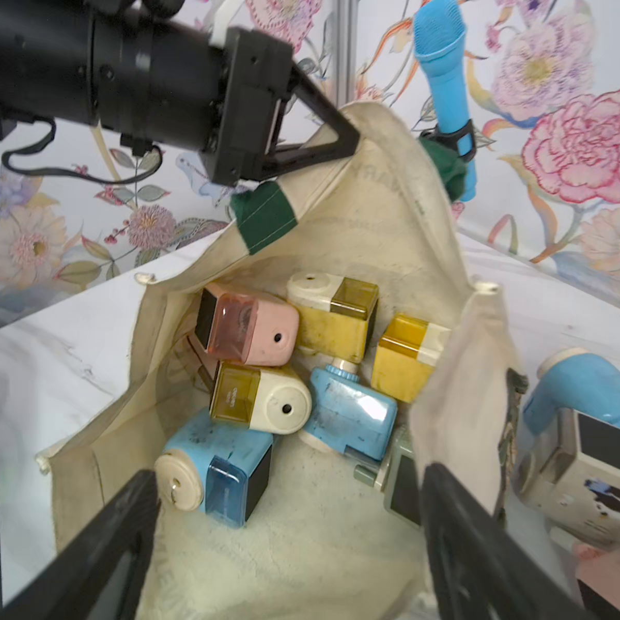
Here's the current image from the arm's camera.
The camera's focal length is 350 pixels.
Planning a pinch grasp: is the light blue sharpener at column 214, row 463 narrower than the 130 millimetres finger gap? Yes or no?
Yes
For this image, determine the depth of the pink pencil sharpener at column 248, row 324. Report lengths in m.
0.305 metres
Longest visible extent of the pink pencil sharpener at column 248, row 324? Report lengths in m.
0.091 metres
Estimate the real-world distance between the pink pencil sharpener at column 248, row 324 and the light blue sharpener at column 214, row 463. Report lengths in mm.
110 millimetres
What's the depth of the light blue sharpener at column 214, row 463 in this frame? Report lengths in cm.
28.3 centimetres
